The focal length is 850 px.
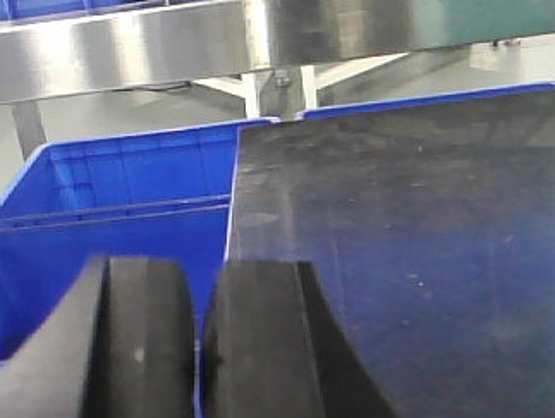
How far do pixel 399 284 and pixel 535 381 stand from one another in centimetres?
9.0

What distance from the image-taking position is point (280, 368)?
0.094 metres

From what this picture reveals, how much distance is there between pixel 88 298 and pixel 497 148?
1.639 ft

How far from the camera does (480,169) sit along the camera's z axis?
0.549m

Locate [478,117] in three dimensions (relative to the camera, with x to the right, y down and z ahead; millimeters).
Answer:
(143, -66, 629)

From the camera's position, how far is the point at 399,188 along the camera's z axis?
0.539m

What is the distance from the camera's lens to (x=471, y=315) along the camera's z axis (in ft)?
1.349

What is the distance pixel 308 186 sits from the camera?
0.553 meters

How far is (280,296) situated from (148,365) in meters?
0.019

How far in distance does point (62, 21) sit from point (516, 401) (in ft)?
1.406

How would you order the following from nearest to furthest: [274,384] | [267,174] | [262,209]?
[274,384] < [262,209] < [267,174]

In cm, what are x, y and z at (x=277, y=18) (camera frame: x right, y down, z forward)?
(0.1, -14.2, 62.7)

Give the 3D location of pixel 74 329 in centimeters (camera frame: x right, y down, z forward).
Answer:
(-2.3, 1.4, 9.7)

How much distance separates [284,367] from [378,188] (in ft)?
1.486

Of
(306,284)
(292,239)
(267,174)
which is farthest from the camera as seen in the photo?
(267,174)

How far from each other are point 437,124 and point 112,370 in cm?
55.0

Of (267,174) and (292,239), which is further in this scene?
(267,174)

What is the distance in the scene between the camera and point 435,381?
1.224 ft

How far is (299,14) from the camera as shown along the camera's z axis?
0.626m

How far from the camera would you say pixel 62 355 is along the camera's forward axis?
0.091 m

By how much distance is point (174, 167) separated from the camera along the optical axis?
146.1cm

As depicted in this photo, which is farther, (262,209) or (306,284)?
(262,209)

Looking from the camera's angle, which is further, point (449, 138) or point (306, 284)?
point (449, 138)
